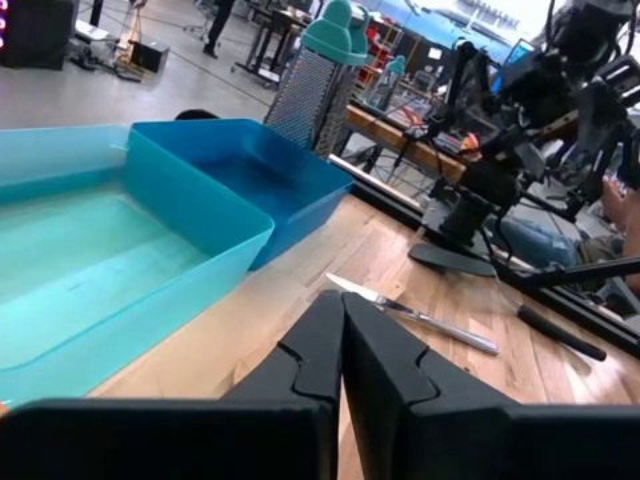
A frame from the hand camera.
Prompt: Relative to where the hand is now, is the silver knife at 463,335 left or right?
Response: right

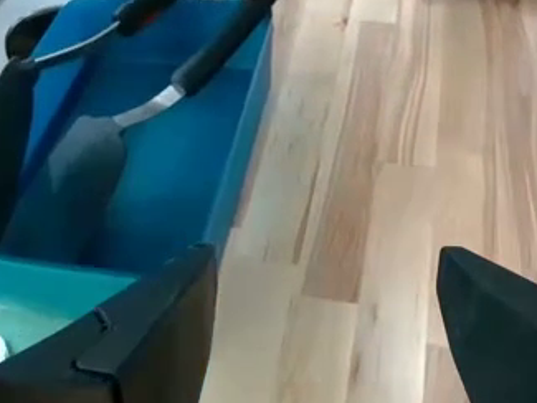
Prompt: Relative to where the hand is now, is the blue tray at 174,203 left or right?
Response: left

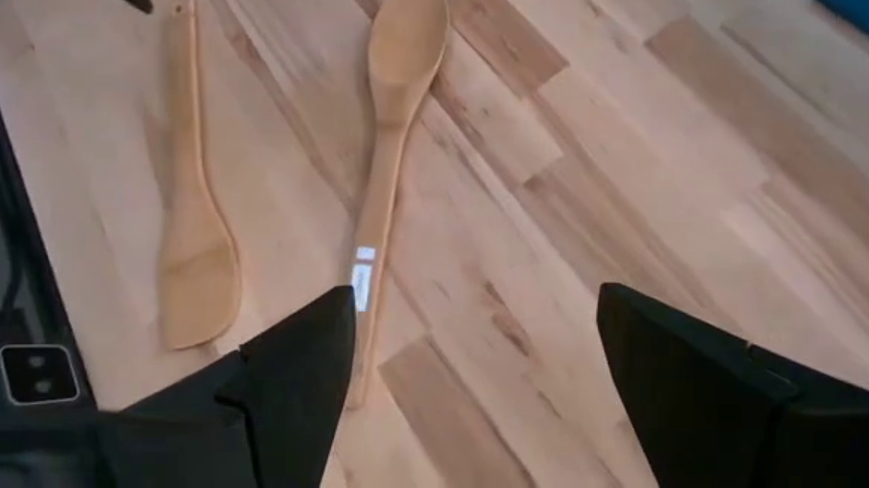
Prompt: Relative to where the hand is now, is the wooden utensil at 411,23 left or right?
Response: left

